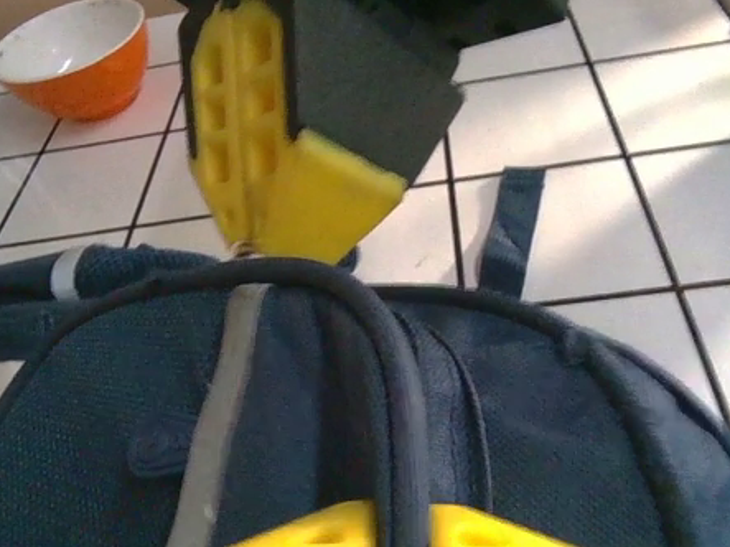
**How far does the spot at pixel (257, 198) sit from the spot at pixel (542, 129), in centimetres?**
Approximately 28.6 centimetres.

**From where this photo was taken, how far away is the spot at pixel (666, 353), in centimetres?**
Approximately 27.7 centimetres.

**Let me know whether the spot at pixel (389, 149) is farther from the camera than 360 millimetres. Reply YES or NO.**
NO.

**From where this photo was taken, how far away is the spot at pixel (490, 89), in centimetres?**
Approximately 43.7 centimetres.

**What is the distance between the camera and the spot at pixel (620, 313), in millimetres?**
Approximately 296 millimetres.

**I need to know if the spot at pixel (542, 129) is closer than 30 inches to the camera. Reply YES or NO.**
YES.

